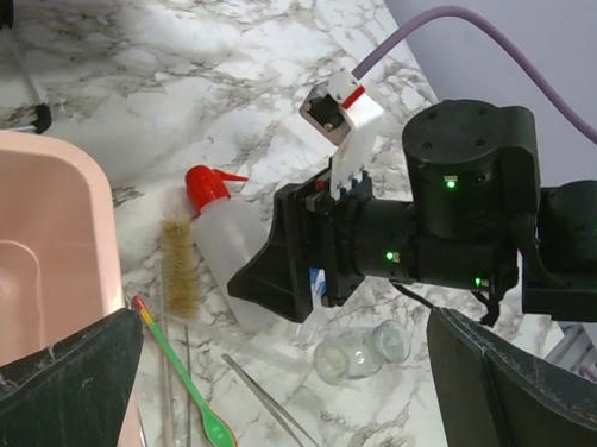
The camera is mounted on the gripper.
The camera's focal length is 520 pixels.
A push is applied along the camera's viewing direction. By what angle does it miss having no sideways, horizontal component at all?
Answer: Approximately 44°.
